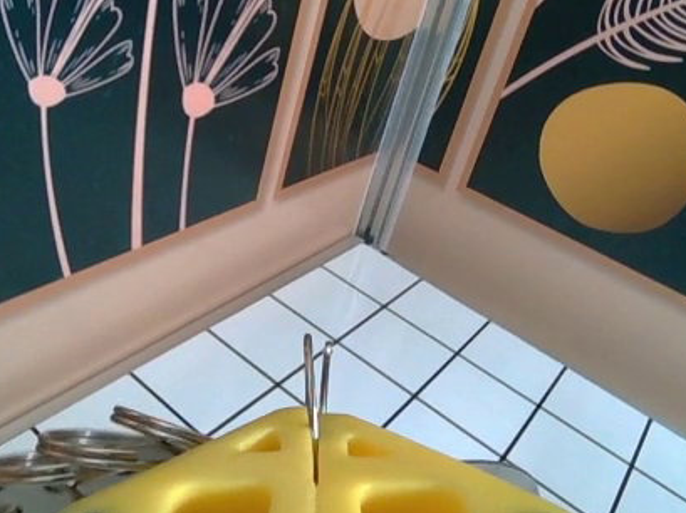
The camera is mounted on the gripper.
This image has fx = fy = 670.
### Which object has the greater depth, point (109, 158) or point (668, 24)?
point (668, 24)

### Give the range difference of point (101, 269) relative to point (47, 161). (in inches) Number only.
4.1

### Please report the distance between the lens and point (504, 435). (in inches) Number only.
26.8

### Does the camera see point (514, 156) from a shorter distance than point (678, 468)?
Nope

